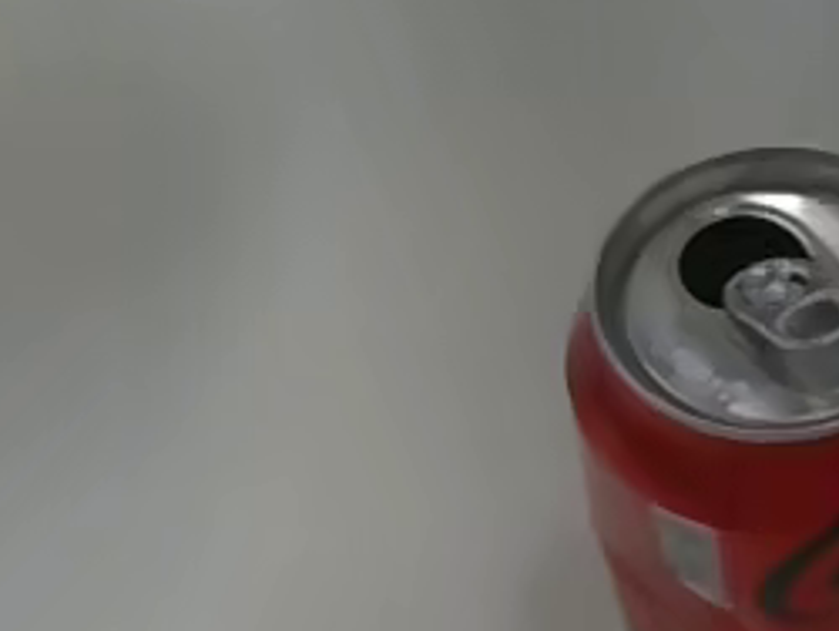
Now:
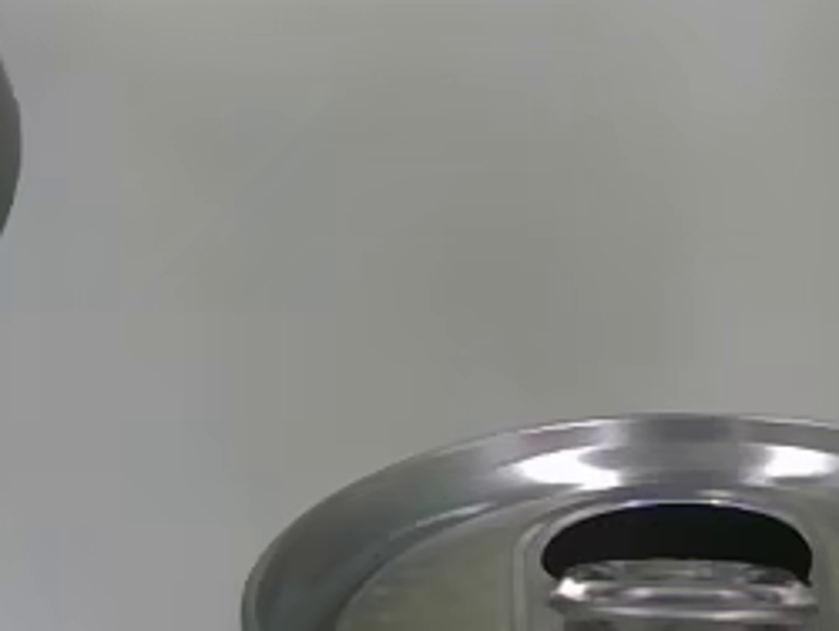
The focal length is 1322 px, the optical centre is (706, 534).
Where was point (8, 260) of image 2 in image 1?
out of view
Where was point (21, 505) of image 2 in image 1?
out of view
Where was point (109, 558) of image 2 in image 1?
out of view
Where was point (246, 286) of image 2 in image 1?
out of view
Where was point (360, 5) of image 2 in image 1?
out of view
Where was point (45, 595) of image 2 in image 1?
out of view
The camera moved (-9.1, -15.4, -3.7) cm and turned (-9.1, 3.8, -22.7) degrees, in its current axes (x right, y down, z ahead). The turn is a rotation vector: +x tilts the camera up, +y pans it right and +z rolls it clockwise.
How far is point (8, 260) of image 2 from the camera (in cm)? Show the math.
Match in image 1: out of view, so can't triangulate
Estimated depth ~ 35.8 cm
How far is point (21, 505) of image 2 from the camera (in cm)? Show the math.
Match in image 1: out of view, so can't triangulate
Estimated depth ~ 33.8 cm
